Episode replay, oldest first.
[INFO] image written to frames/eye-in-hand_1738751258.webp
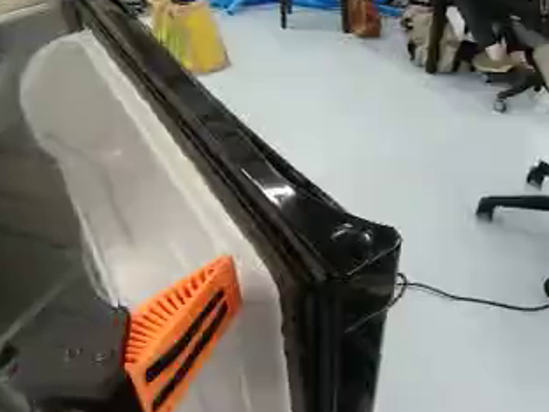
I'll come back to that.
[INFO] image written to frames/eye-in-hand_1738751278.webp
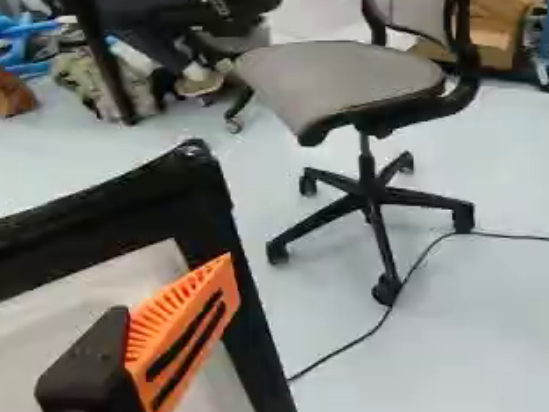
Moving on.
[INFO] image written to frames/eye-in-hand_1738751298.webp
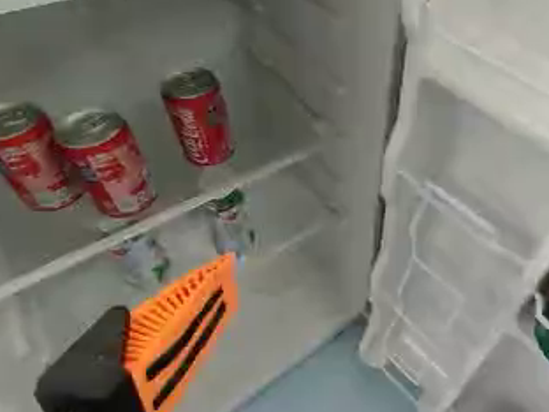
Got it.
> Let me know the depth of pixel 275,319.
0.81 m
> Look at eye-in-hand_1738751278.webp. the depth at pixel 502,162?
1.48 m
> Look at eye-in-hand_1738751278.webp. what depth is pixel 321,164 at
1.71 m
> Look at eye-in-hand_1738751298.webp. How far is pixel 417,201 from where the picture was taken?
0.38 m
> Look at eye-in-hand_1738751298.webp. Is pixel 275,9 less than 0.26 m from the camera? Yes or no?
no
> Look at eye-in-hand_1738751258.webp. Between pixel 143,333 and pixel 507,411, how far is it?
0.97 m
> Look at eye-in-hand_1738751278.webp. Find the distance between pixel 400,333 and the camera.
1.03 m
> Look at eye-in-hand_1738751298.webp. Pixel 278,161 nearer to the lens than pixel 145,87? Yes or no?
yes
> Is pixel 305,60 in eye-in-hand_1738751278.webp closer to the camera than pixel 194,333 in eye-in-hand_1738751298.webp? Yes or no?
no
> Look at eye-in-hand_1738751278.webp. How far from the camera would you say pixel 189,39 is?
2.11 m
